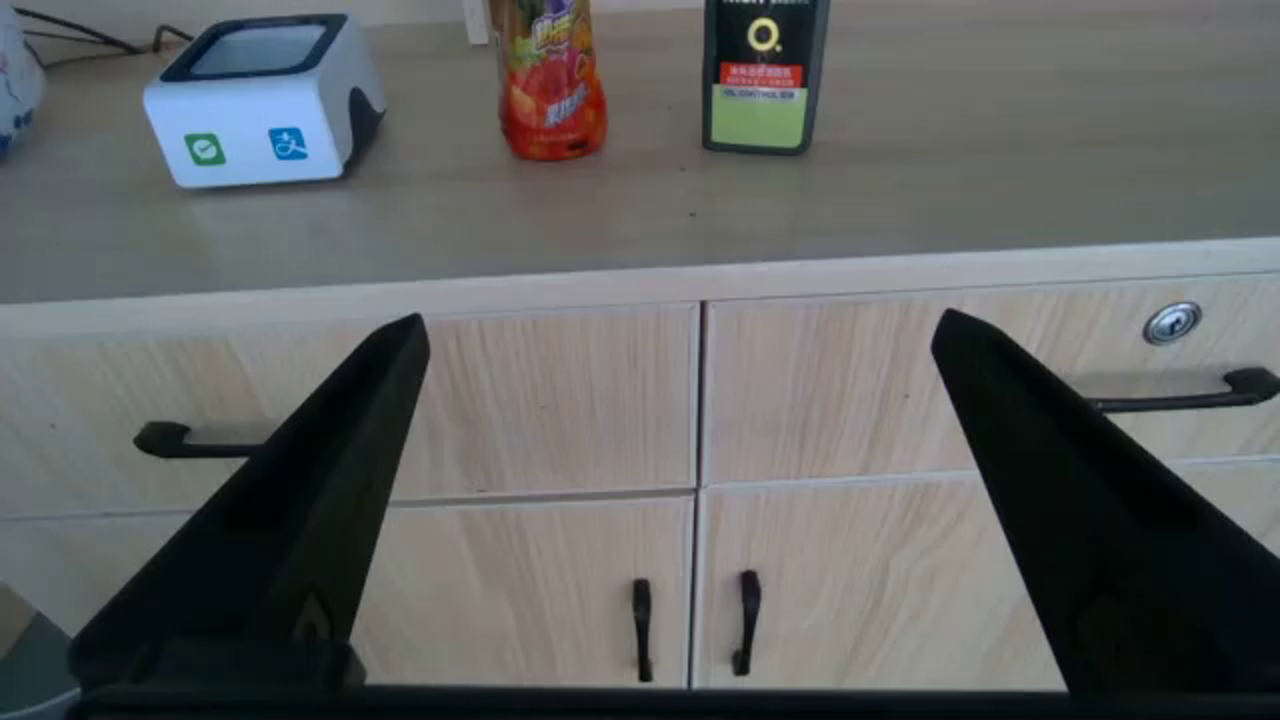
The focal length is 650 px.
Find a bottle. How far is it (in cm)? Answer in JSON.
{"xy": [553, 111], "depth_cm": 32.5}
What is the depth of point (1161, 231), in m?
0.27
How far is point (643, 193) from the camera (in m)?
0.30
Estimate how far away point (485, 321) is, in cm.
26.1
